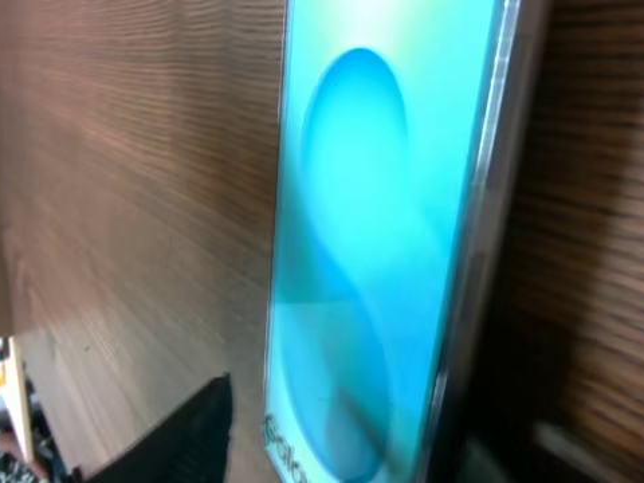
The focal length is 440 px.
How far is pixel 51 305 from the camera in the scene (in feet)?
1.411

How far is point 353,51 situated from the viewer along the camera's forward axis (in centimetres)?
8.4

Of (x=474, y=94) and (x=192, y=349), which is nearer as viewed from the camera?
(x=474, y=94)

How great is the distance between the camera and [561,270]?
0.074 meters

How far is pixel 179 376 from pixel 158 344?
0.024 metres

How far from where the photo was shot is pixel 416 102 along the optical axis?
0.073 m

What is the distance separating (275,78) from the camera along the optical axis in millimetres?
125

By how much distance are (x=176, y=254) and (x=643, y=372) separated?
171 millimetres

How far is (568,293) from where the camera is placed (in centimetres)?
7.3

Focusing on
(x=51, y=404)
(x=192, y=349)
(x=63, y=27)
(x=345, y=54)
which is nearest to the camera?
(x=345, y=54)

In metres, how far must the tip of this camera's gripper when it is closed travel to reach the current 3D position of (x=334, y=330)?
0.015

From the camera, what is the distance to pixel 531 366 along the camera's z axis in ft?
0.262

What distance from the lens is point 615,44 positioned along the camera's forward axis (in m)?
0.064

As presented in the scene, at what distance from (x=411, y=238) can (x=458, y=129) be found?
0.066ft

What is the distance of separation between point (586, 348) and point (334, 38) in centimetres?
7.5

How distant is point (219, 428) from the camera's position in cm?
8.5

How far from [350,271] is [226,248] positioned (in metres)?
0.080

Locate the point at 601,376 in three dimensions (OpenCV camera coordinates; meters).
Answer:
(0.047, 0.023, 0.071)

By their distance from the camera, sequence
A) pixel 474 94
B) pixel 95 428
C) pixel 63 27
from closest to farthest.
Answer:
pixel 474 94, pixel 63 27, pixel 95 428

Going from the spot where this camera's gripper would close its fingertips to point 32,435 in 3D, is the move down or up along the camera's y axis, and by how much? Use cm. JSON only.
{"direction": "down", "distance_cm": 77.8}

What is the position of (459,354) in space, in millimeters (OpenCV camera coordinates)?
(24, 20, 75)

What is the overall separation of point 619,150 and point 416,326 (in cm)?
4.3

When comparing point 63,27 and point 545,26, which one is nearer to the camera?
point 545,26

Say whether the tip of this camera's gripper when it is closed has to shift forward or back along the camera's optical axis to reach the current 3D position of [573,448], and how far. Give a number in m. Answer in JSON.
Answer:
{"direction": "back", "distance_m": 0.019}

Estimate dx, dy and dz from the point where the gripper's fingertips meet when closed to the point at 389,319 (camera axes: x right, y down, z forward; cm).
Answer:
(1.0, -2.0, -1.3)

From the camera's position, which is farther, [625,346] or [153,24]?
[153,24]

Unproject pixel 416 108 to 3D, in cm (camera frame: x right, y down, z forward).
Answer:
(1.6, -2.3, 7.3)
